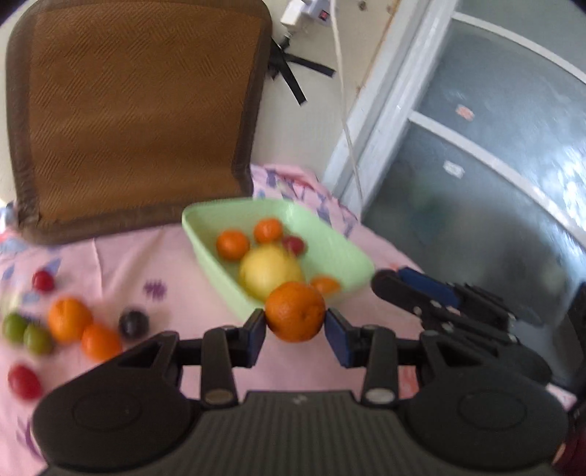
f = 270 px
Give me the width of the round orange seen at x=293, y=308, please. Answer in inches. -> Approx. 1.3 inches
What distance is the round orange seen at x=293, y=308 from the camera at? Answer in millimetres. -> Approx. 140 millimetres
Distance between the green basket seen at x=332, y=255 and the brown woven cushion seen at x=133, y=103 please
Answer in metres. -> Approx. 0.332 metres
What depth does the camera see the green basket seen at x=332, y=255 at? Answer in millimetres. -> Approx. 342 millimetres
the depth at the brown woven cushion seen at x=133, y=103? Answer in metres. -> Approx. 0.266 metres
